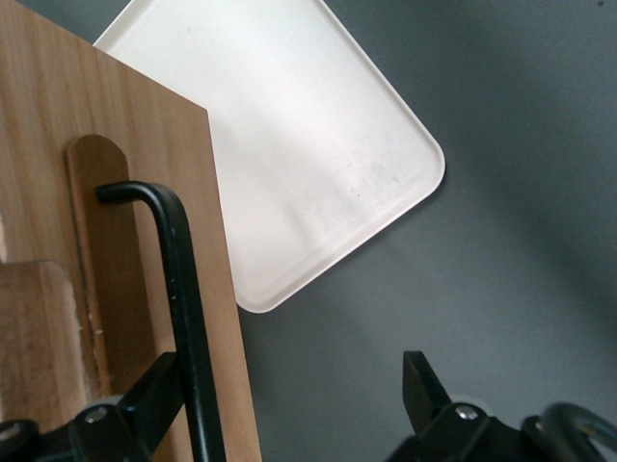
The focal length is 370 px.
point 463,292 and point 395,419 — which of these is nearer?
point 463,292

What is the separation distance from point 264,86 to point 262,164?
0.276 ft

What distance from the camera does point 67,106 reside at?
14.2 centimetres

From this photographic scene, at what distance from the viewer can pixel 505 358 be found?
1.176 feet

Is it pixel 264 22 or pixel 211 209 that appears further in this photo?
pixel 264 22

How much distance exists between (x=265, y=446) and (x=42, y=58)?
1.432ft

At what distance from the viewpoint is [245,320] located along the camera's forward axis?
1.407 ft

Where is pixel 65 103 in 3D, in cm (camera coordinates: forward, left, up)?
(14.1, 9.5, 4.9)

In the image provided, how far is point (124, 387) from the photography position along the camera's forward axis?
5.60 inches

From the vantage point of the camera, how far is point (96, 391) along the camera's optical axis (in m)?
0.13

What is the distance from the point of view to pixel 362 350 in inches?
15.55

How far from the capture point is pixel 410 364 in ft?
0.42

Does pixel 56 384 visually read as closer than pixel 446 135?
Yes

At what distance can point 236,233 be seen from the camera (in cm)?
42.1

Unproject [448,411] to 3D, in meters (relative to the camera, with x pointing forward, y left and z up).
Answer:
(0.096, -0.035, -0.047)

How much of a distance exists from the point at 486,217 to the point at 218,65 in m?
0.33

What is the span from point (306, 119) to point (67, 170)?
0.937 ft

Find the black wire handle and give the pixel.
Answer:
(178, 318)
